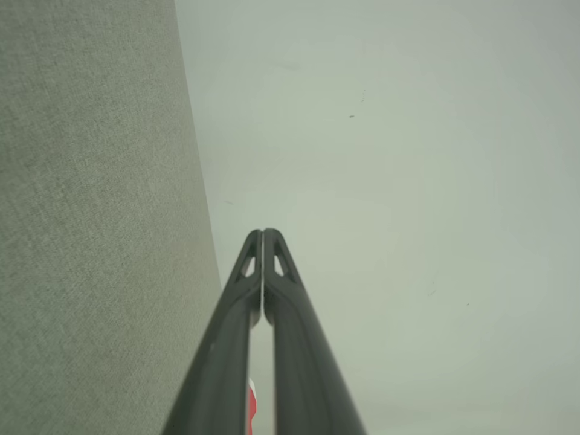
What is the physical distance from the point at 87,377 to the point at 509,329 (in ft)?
2.95

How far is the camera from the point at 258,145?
22.79 inches

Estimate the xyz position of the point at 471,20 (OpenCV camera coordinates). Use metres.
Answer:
(0.279, -0.304, 0.474)

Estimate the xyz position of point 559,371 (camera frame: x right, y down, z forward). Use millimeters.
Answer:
(718, 410, 790)

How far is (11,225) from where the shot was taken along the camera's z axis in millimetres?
122

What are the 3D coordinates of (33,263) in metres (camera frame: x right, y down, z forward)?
(-0.132, 0.023, 0.134)

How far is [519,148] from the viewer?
0.57m

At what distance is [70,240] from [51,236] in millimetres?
14

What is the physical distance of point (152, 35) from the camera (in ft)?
0.94

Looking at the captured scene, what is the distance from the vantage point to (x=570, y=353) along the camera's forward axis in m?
0.77

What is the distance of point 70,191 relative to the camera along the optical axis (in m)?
0.16

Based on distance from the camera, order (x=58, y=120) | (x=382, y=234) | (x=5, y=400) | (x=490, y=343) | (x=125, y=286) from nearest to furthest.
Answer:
1. (x=5, y=400)
2. (x=58, y=120)
3. (x=125, y=286)
4. (x=382, y=234)
5. (x=490, y=343)

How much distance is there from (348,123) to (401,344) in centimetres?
56.0

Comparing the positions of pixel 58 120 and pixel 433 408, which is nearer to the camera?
pixel 58 120

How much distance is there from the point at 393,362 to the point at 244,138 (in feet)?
2.23

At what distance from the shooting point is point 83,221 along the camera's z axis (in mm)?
170

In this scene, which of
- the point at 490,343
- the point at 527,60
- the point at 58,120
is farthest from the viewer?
the point at 490,343

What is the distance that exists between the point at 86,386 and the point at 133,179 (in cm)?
15.8

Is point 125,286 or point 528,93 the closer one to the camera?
point 125,286

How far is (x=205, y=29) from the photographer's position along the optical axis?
0.48 meters

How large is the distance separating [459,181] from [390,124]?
18.3cm

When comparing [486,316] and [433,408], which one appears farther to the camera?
[433,408]

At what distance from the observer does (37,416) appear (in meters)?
0.13
